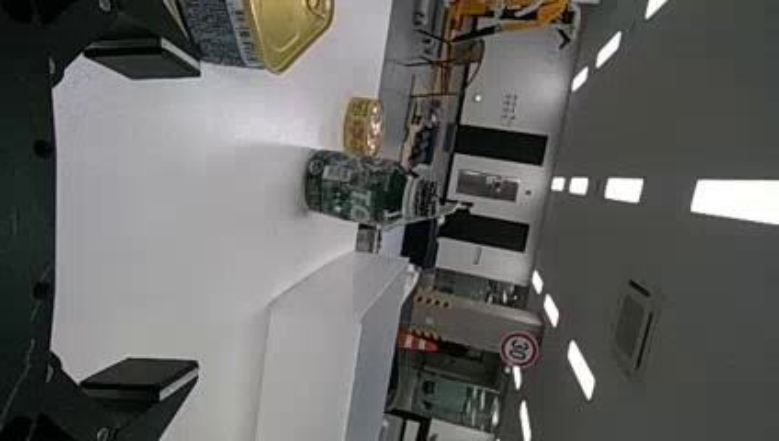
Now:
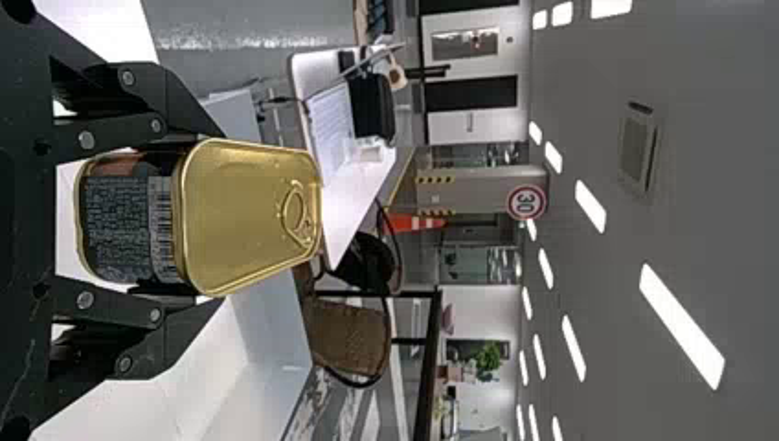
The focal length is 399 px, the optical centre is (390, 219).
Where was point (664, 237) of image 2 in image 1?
[649, 422]
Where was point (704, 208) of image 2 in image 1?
[691, 402]
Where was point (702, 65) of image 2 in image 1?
[696, 268]
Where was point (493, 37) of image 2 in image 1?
[514, 187]
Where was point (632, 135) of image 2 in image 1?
[629, 311]
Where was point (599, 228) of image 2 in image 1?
[587, 395]
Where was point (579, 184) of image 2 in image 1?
[572, 344]
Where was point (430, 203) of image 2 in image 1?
[423, 323]
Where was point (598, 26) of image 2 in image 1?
[609, 206]
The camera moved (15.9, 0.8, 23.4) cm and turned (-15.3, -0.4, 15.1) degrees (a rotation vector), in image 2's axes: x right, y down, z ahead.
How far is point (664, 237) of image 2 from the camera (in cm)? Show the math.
In image 1: (649, 422)
Lens distortion: small
With the camera's turn undone = (649, 422) rotated by (15.3, 0.4, -15.1) degrees = (662, 236)
Disparity in x = 662 - 664 = -2 px, too small to triangulate
Depth ~ 323.1 cm
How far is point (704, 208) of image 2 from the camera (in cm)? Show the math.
In image 1: (691, 402)
Lens distortion: small
With the camera's turn undone = (691, 402) rotated by (15.3, 0.4, -15.1) degrees = (700, 208)
Disparity in x = 700 - 704 = -4 px, too small to triangulate
Depth ~ 272.6 cm
